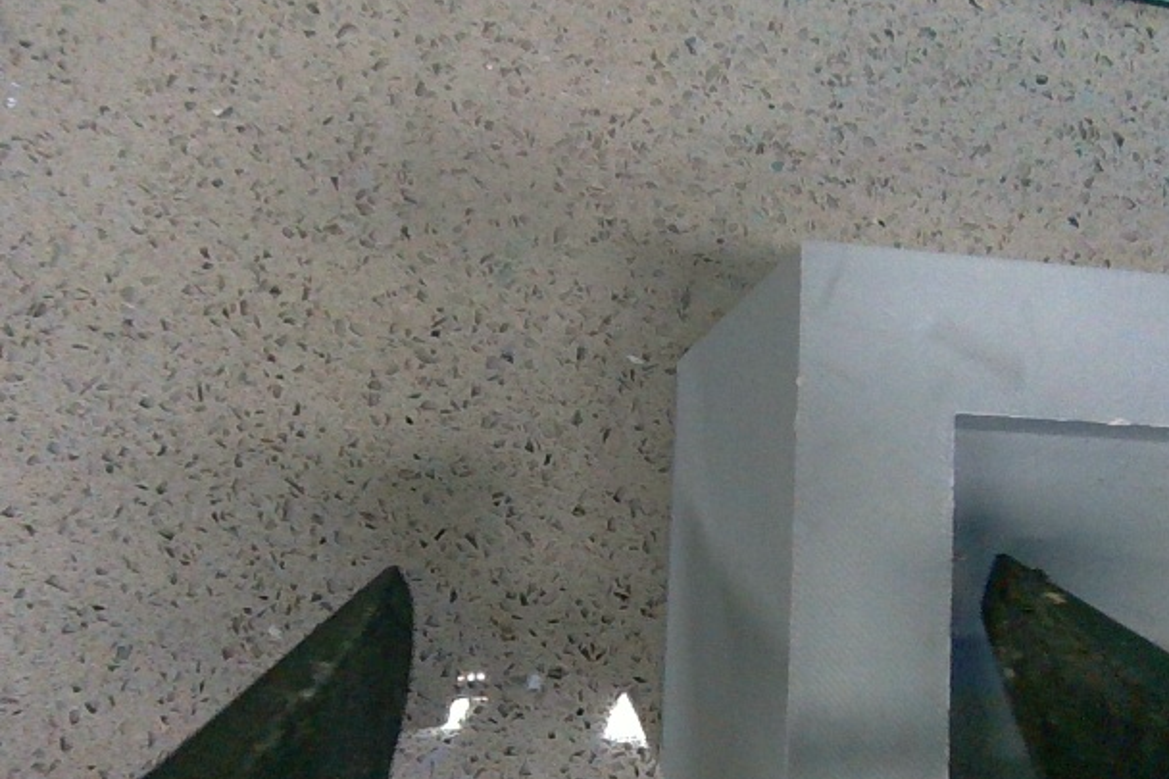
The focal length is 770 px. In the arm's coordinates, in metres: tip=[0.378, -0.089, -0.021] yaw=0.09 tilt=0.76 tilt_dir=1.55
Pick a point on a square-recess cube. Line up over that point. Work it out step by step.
Square-recess cube: pixel (898, 418)
Going straight down, the gripper lands at: (624, 603)
Gap right in the image: about 0.020 m
Gap up in the image: about 0.019 m
Image right, in the arm's axes = (cos(yaw), sin(yaw)) = (cos(0.09), sin(0.09)) = (0.996, 0.090)
Image up, in the arm's axes = (-sin(yaw), cos(yaw)) = (-0.090, 0.996)
Move = gap right * image right + gap up * image up = 0.020 * (0.996, 0.090) + 0.019 * (-0.090, 0.996) = (0.018, 0.021) m
Goal = tip + move = (0.378, -0.089) + (0.018, 0.021) = (0.396, -0.068) m
Distance to move = sqrt(0.018^2 + 0.021^2) = 0.028 m
Lined up already (within 0.02 m)? 0.028 >= 0.02, so no
